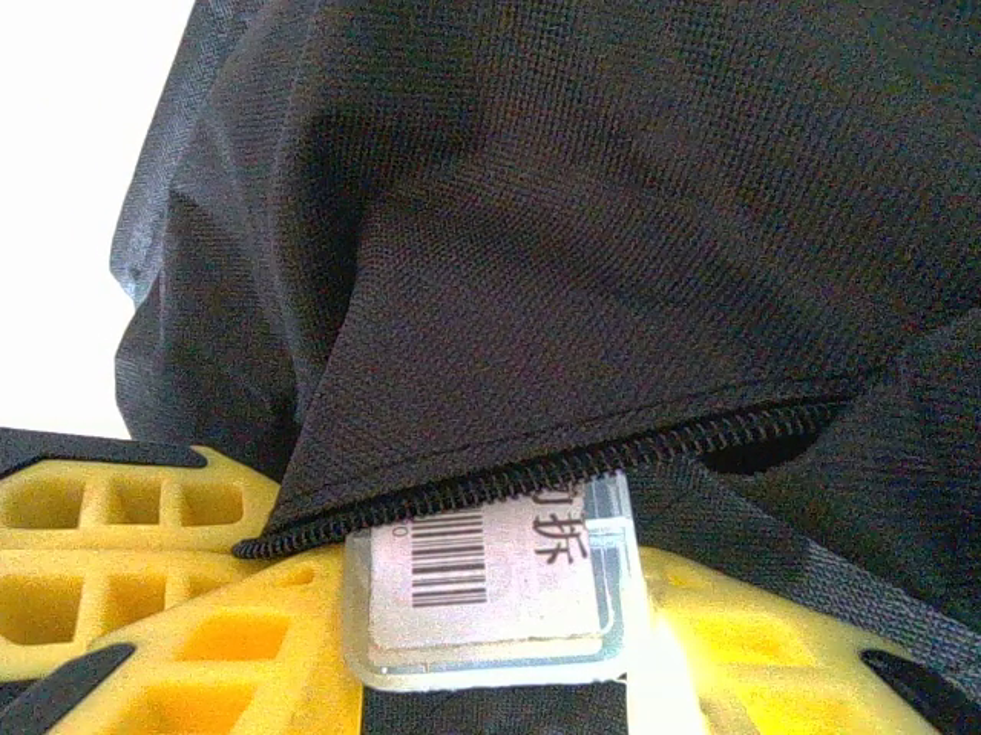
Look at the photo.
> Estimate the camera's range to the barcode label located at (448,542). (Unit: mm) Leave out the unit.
83
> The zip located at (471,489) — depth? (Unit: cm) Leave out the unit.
8.5
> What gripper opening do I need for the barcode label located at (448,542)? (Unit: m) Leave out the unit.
0.010
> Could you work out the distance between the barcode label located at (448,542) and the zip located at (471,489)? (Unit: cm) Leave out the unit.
0.8
